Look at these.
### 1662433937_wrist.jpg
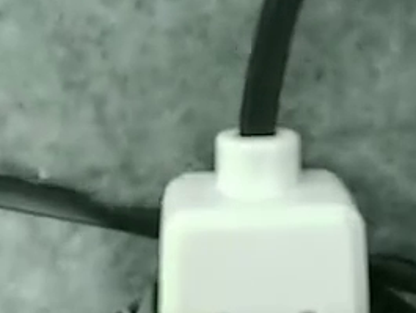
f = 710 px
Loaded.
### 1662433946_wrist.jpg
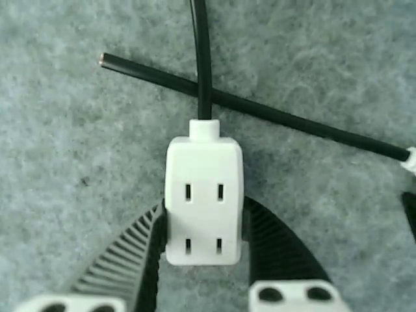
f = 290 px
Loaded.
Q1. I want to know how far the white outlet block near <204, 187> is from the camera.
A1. About 10.7 centimeters

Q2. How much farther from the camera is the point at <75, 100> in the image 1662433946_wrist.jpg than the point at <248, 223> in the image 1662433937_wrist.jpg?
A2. 2.3 centimeters

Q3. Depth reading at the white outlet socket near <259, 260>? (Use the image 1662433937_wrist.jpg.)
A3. About 9.2 centimeters

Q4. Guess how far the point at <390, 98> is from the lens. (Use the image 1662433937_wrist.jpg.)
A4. About 10.7 centimeters

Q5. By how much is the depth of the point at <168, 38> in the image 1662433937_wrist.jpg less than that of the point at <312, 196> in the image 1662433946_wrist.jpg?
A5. 2.8 centimeters

